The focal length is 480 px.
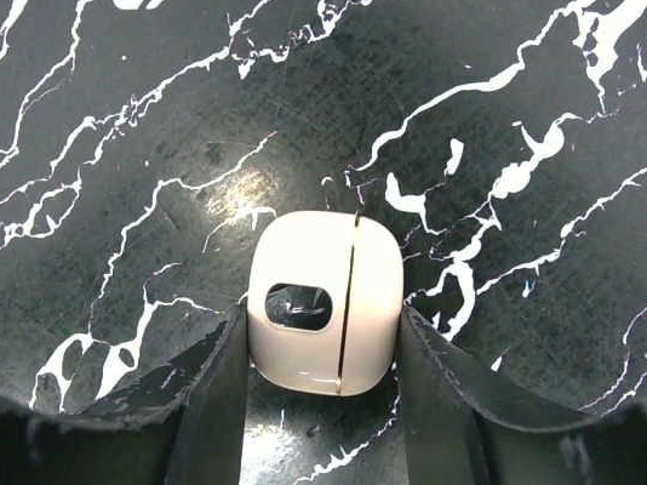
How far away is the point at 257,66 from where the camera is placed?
15.6cm

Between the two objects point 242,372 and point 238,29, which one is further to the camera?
point 238,29

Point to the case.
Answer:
[326, 302]

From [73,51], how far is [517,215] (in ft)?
0.514

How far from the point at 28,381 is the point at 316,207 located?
117 millimetres

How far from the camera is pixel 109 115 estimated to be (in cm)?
16.0

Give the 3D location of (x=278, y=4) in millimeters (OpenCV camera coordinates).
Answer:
(-15, -77, 155)

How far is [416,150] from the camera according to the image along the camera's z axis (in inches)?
5.97

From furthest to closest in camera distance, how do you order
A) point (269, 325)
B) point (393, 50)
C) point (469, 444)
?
point (393, 50) → point (269, 325) → point (469, 444)

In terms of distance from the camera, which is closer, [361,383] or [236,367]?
[236,367]

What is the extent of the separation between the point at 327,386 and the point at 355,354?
0.013 m

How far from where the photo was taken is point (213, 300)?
0.158 metres

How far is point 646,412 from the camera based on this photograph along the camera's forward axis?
0.107ft

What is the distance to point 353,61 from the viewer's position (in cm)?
15.3

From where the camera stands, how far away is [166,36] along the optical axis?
15.9 cm

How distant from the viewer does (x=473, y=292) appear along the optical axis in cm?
15.0

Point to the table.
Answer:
(70, 92)

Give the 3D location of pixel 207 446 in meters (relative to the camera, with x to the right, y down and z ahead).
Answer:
(-0.021, 0.037, 0.084)

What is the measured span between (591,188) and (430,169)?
0.051 meters
